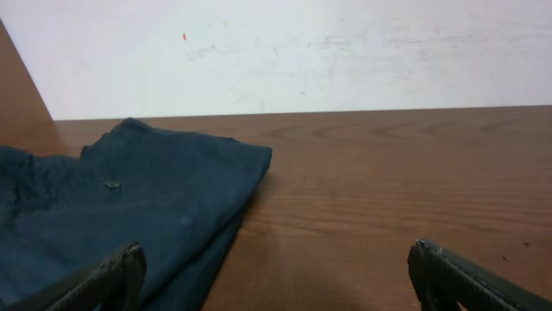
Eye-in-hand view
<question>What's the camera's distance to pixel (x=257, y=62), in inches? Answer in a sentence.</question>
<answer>It's 22 inches away.</answer>
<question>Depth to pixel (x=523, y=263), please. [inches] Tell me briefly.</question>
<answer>Depth: 11 inches.</answer>
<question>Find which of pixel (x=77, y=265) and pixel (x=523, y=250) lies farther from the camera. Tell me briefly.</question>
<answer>Looks like pixel (x=523, y=250).</answer>
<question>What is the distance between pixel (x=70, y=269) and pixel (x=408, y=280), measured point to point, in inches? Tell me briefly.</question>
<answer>Around 12 inches, point to point.</answer>
